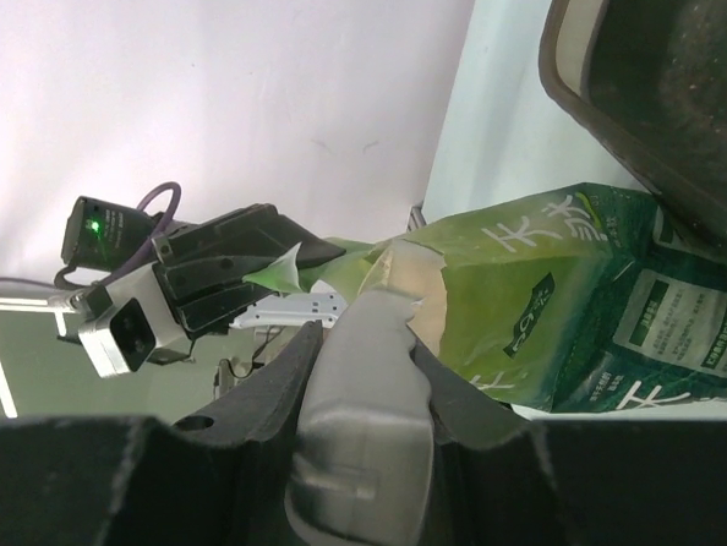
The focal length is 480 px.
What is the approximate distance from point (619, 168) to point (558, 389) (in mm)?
231

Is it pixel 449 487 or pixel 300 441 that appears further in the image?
pixel 300 441

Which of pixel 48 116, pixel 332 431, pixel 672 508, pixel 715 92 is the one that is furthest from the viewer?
pixel 48 116

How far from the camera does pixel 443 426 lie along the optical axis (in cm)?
6.9

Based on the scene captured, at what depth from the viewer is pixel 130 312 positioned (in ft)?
1.05

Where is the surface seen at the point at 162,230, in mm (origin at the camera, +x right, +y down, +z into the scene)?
(-161, -34, 380)

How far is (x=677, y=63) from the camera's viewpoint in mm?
352

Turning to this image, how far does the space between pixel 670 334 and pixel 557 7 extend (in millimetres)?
226

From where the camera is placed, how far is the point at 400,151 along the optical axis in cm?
94.7

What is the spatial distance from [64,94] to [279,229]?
27.79 inches

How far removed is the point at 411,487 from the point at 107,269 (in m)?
0.36

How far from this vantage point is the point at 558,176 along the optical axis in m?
0.50

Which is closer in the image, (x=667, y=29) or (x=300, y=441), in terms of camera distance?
(x=300, y=441)

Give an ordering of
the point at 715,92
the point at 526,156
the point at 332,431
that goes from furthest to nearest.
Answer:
the point at 526,156
the point at 715,92
the point at 332,431

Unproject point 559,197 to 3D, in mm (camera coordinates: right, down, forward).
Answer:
(107, -41, 260)

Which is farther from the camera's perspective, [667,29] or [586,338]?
[667,29]

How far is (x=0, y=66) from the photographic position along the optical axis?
2.562ft

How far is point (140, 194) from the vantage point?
0.94 meters

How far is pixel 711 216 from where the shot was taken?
0.22 metres

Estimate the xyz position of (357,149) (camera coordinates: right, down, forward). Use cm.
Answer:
(-1.1, -24.1, 93.7)

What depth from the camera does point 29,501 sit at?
0.099 feet

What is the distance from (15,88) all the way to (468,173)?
774 mm

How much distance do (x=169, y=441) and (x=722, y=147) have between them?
1.261ft
